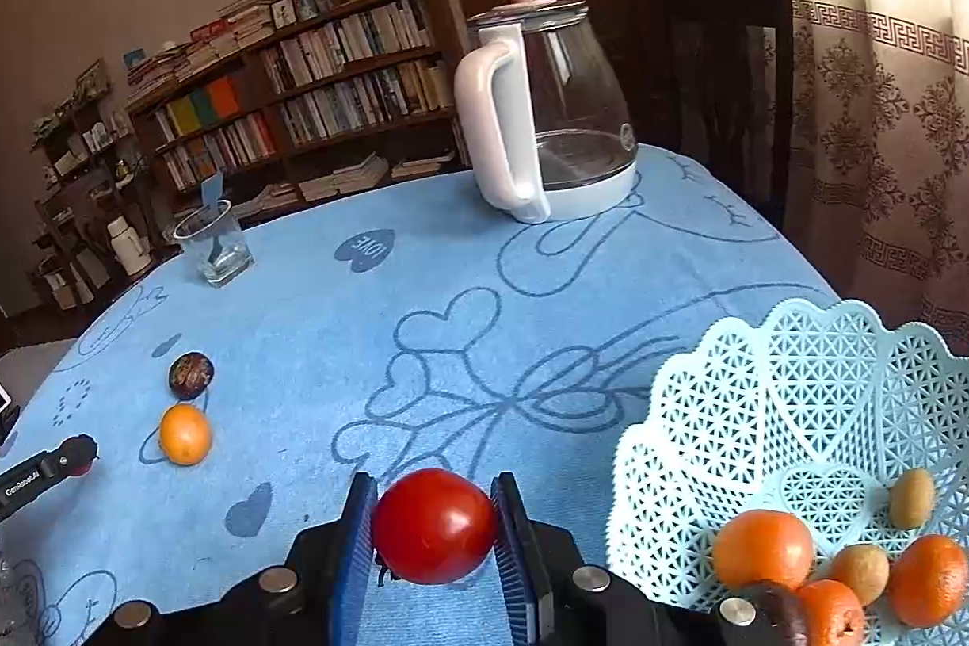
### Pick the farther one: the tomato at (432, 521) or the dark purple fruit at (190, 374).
The dark purple fruit

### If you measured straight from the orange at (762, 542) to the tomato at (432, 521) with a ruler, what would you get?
12.2 centimeters

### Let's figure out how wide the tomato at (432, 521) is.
2.8 centimeters

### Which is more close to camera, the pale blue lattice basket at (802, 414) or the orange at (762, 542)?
The orange

